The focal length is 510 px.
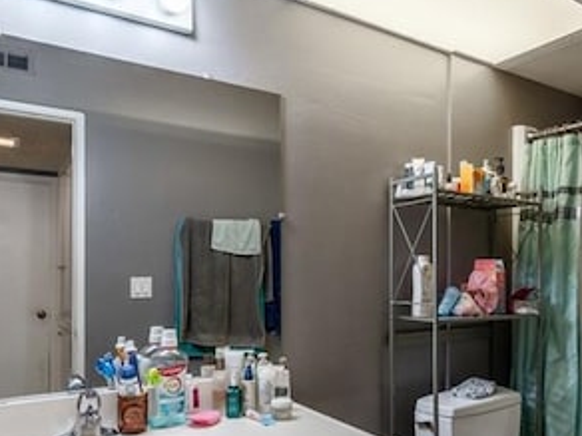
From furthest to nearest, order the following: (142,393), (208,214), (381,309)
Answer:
(381,309)
(208,214)
(142,393)

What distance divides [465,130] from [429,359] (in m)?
0.99

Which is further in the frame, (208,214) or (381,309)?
(381,309)

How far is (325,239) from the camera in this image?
5.97 feet

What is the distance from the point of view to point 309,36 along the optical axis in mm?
1877

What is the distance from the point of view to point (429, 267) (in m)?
1.82

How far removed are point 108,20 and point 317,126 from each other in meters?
0.71

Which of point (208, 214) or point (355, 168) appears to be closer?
point (208, 214)

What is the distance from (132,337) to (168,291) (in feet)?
0.54

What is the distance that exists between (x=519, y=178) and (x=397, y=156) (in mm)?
675

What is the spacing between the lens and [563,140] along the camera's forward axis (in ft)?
6.90

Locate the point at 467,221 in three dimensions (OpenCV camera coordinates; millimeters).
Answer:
(774, 26, 2183)

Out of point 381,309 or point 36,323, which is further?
point 381,309

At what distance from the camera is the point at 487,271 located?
196 cm

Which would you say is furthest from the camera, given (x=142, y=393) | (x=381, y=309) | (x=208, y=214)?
(x=381, y=309)

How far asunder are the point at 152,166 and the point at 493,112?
1546 millimetres

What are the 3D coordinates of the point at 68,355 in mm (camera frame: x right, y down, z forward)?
(-591, 377, 1388)

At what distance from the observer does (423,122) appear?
6.89 feet

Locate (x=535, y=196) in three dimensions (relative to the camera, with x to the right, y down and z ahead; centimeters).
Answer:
(105, -9, 214)

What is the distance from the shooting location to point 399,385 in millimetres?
1910

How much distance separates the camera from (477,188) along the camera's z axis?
77.3 inches

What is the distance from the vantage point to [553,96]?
2.55 metres

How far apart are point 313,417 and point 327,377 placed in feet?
1.06
